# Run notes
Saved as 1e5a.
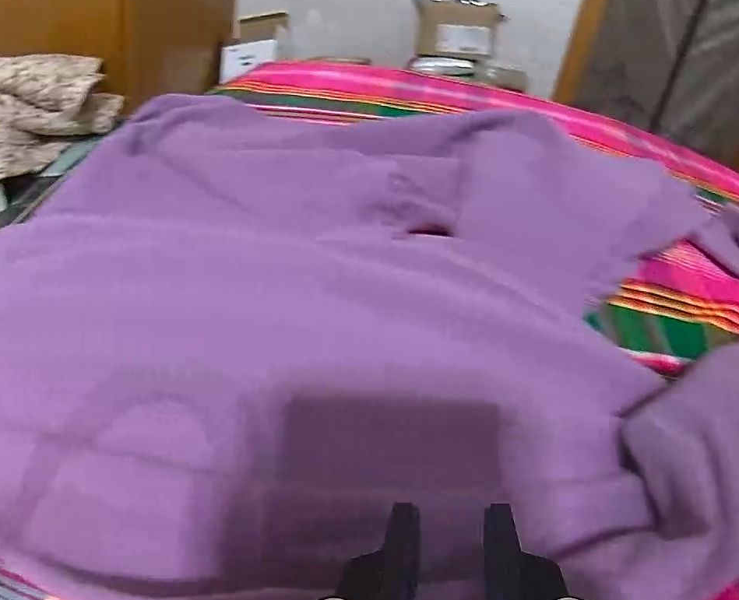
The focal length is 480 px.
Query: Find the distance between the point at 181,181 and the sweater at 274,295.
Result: 13.0cm
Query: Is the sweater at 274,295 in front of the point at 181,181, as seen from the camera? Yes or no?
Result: Yes
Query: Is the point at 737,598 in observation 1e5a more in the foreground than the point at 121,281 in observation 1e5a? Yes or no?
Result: Yes
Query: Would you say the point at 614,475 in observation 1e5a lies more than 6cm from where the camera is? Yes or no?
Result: Yes
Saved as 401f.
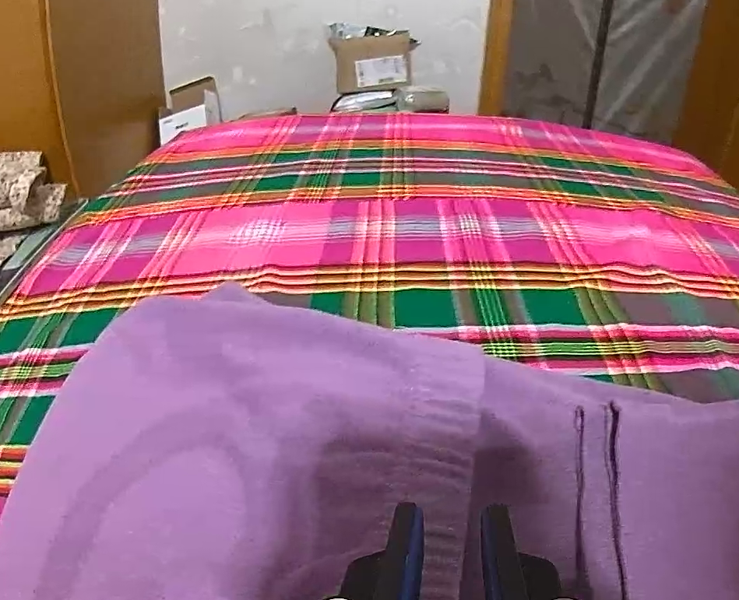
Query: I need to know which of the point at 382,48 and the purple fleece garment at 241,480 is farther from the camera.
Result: The point at 382,48
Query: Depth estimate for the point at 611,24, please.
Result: 137.9cm
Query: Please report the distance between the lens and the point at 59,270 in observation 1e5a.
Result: 22.5cm
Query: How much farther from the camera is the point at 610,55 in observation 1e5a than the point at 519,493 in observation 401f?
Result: 118.6cm
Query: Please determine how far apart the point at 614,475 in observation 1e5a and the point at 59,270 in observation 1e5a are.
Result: 28.7cm
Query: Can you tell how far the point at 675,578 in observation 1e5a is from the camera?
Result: 11.6cm
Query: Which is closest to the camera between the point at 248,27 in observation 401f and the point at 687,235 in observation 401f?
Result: The point at 687,235 in observation 401f
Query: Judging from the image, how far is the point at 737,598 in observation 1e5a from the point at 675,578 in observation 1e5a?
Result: 4.6cm
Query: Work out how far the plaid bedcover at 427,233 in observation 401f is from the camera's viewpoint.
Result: 34.6cm
